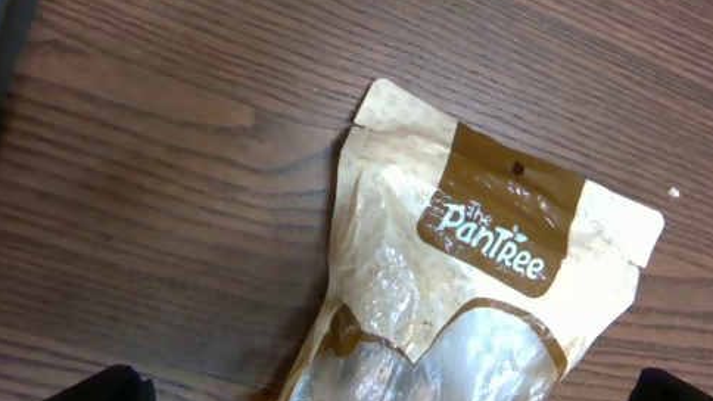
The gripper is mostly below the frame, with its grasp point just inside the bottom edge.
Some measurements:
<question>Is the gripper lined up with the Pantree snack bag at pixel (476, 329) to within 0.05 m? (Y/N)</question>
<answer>N</answer>
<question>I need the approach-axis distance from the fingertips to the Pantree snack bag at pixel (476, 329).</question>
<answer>Approx. 10.0 cm</answer>
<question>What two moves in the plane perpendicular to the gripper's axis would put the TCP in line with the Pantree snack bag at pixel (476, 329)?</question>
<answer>Right: 4.6 cm / down: 6.2 cm</answer>
